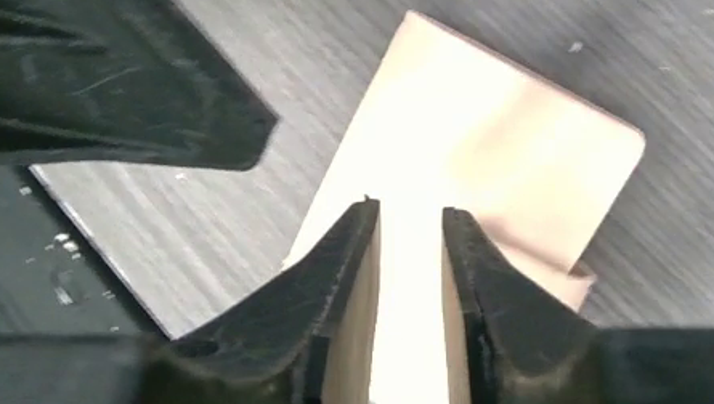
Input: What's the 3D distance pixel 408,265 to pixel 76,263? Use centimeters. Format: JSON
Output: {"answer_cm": 13.8}
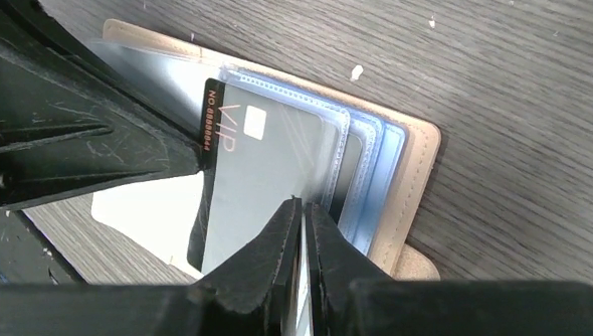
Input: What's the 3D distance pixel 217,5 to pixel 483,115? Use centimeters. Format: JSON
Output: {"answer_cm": 11.3}
